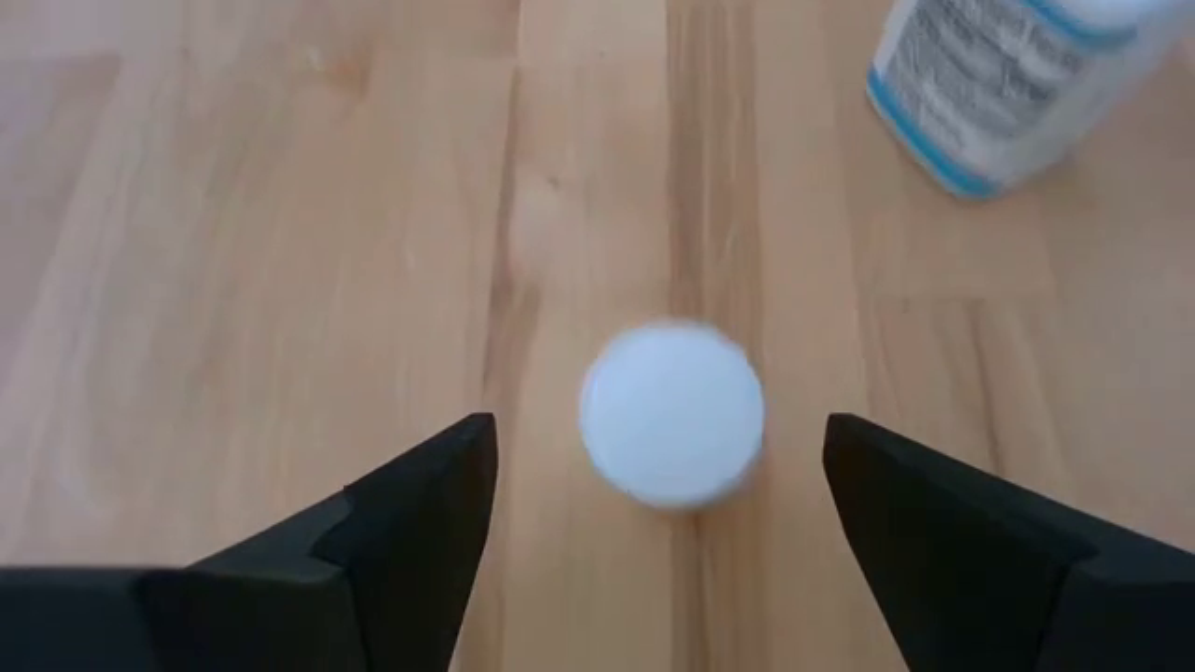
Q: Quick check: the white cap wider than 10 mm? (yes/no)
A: Yes.
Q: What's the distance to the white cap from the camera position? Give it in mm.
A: 84
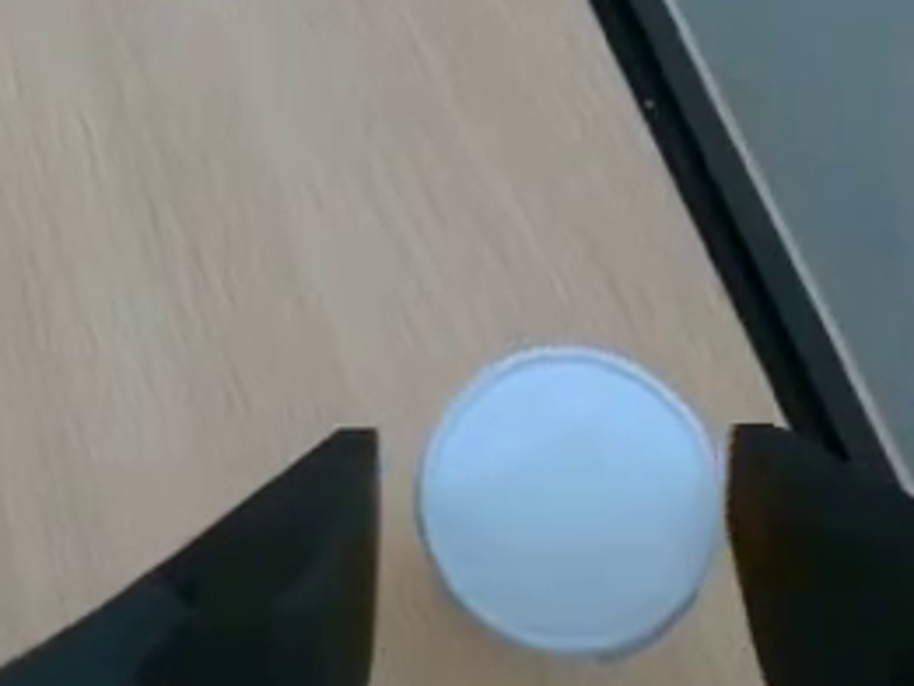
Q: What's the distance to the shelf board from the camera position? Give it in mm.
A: 163
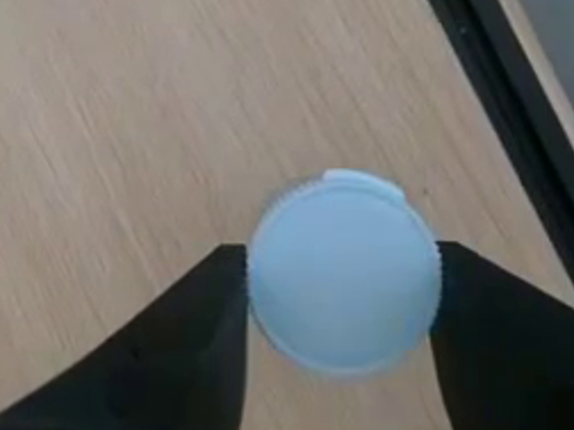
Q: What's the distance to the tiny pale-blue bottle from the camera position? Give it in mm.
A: 95
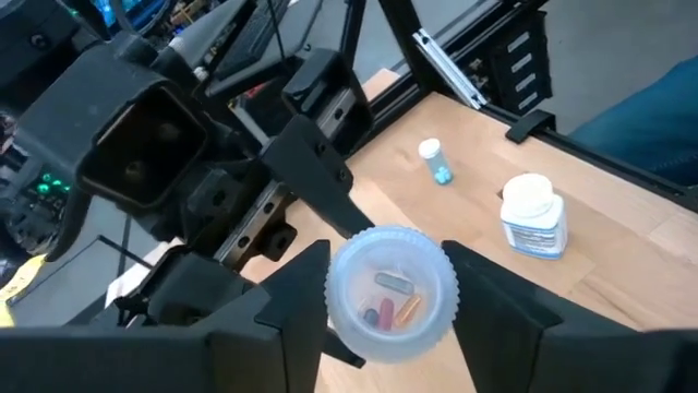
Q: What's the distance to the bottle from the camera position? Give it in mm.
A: 80
